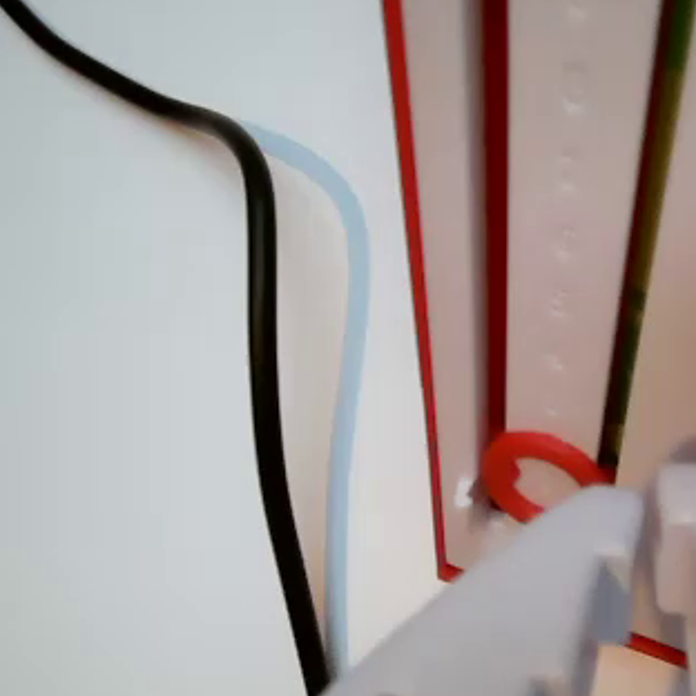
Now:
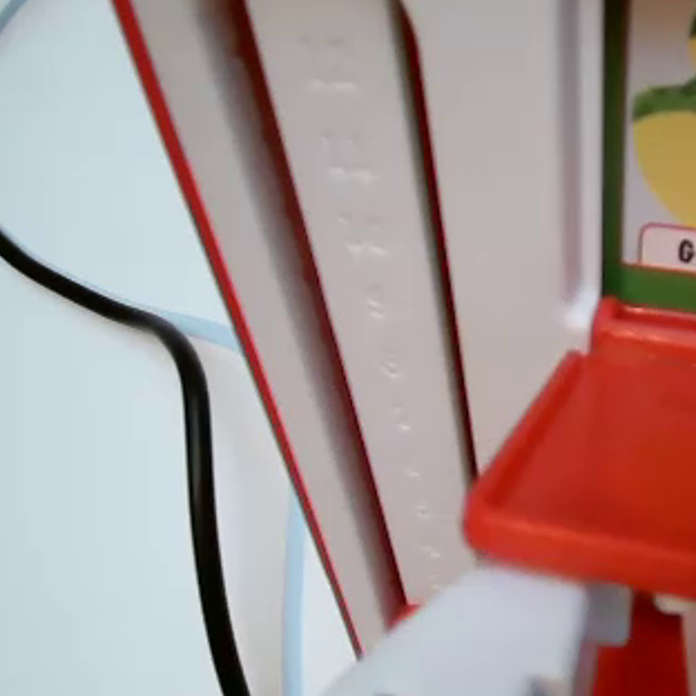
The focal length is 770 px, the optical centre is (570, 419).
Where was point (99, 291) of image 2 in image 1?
[141, 82]
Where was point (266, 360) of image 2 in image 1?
[417, 80]
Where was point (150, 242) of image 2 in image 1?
[199, 29]
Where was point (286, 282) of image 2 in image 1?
out of view
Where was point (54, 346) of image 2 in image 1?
[83, 139]
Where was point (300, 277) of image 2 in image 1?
out of view
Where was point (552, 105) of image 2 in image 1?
out of view
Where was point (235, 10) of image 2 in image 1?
out of view
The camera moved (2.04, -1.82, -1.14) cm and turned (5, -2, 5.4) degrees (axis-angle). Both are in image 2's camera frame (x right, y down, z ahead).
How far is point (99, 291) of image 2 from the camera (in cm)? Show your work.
Same point in image 1: (141, 82)
Lens distortion: small
With the camera's turn undone = (141, 82) rotated by (-5, 2, -5.4) degrees = (163, 203)
Disparity in y = 203 - 291 = -88 px
Pixels from centre = 203 - 419 = -216 px
Depth = (focal length * move down - pixels from centre * move ahead) / disparity = (770 * (-1.82) - (-216) * (-1.14)) / (-88) = (-1401.4 - 246.24) / (-88) = -1647.64 / (-88) = 18.7 cm
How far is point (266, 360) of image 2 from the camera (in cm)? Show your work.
Same point in image 1: (417, 80)
Lens distortion: small
With the camera's turn undone = (417, 80) rotated by (-5, 2, -5.4) degrees = (422, 173)
Disparity in y = 173 - 360 = -187 px
Pixels from centre = 173 - 419 = -246 px
Depth = (focal length * move down - pixels from centre * move ahead) / disparity = (770 * (-1.82) - (-246) * (-1.14)) / (-187) = (-1401.4 - 280.44) / (-187) = -1681.84 / (-187) = 9.0 cm
